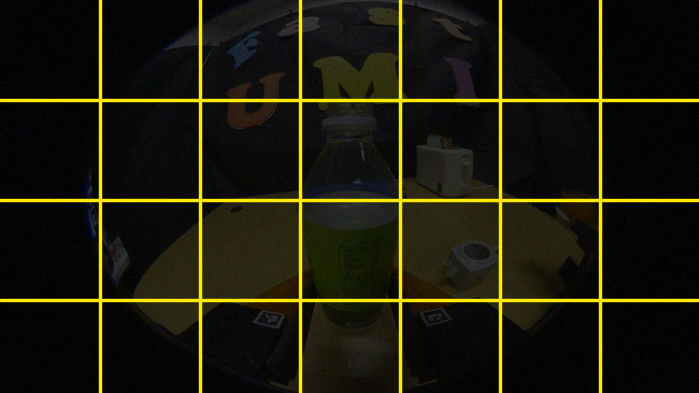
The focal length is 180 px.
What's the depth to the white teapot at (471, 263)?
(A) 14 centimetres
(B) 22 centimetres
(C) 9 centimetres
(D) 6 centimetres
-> (A) 14 centimetres
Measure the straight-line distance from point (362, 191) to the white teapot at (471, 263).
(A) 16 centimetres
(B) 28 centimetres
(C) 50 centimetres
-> (A) 16 centimetres
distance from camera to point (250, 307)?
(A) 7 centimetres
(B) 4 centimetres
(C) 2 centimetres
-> (A) 7 centimetres
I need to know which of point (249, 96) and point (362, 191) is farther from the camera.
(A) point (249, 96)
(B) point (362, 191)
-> (A) point (249, 96)
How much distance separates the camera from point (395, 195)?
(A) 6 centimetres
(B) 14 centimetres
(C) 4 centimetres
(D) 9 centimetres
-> (D) 9 centimetres
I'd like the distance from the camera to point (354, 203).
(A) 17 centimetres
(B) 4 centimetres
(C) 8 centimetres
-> (C) 8 centimetres
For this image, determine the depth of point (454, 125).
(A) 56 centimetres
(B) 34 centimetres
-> (A) 56 centimetres
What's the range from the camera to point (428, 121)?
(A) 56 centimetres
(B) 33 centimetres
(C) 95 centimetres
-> (A) 56 centimetres
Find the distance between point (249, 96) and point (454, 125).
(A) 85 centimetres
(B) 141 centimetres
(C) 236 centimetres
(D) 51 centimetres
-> (A) 85 centimetres
